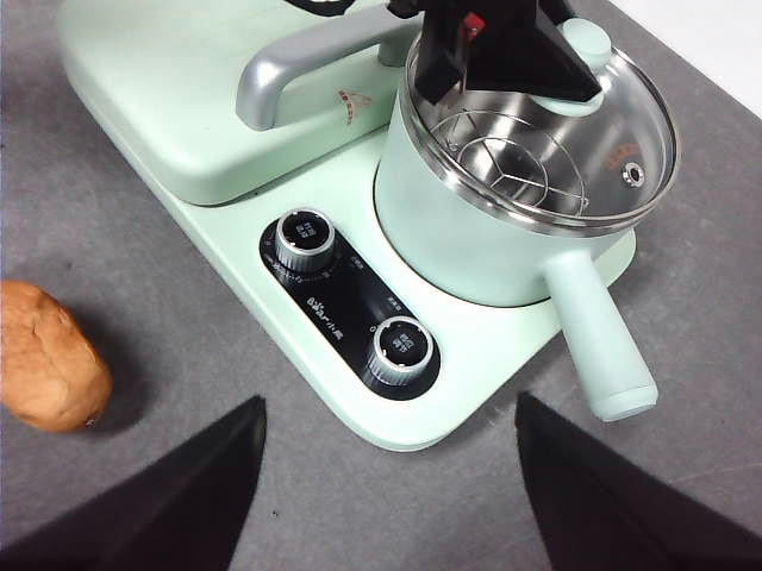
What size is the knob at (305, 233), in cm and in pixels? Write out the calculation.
Real span ≈ 3.7 cm
Edges: (305, 208), (305, 271)
Span in pixels = 271 − 208 = 63 px
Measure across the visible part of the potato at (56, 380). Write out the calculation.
Real span ≈ 6.8 cm
Edges: (56, 301), (56, 431)
Span in pixels = 431 − 301 = 130 px
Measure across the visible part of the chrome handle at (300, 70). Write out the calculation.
Real span ≈ 12.0 cm
Edges: (236, 101), (410, 19)
Span in pixels = √((410 − 236)² + (101 − 19)²) = 192 px
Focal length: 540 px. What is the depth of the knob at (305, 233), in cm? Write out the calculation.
Depth = focal length × real span / span in pixels = 540 × 3.7 / 63 = 31.7 cm
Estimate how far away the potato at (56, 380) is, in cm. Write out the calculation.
Depth = focal length × real span / span in pixels = 540 × 6.8 / 130 = 28.2 cm
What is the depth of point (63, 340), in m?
0.278
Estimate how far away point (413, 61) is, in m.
0.298
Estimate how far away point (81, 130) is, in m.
0.397
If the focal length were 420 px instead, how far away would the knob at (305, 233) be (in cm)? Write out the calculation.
Depth = focal length × real span / span in pixels = 420 × 3.7 / 63 = 24.7 cm
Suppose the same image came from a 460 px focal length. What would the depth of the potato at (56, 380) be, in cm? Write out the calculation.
Depth = focal length × real span / span in pixels = 460 × 6.8 / 130 = 24.1 cm
